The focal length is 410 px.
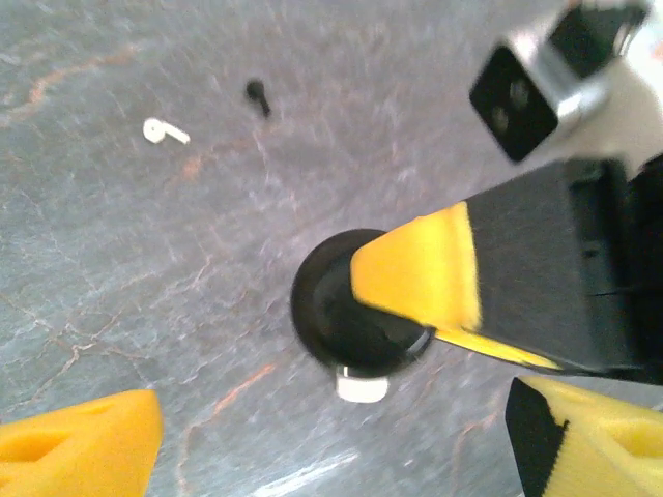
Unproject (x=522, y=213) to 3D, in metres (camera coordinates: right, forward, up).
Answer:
(0.053, 0.110, 0.010)

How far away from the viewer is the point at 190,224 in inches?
12.30

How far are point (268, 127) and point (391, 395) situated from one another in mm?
257

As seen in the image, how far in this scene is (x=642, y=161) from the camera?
5.35 inches

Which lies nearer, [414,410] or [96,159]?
[96,159]

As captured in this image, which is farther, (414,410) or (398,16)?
(398,16)

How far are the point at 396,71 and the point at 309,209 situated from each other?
0.611 feet

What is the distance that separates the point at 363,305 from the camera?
12.6 centimetres

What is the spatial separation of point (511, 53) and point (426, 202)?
0.860ft

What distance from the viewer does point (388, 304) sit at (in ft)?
0.385

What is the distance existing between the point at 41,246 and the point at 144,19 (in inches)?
7.74

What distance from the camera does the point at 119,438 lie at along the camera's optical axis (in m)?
0.075

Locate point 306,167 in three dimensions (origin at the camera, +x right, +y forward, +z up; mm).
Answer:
(-18, 361, 73)

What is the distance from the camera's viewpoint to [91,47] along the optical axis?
0.305 meters

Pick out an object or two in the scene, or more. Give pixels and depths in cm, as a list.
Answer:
- case [362, 389]: 32.9 cm
- black earbud [257, 95]: 34.7 cm
- white earbud [164, 132]: 31.2 cm
- grey table [93, 259]: 28.2 cm

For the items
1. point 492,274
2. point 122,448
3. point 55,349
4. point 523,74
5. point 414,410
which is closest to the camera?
point 122,448

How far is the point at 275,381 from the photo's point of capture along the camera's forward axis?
0.318 meters

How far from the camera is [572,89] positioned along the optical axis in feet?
0.458
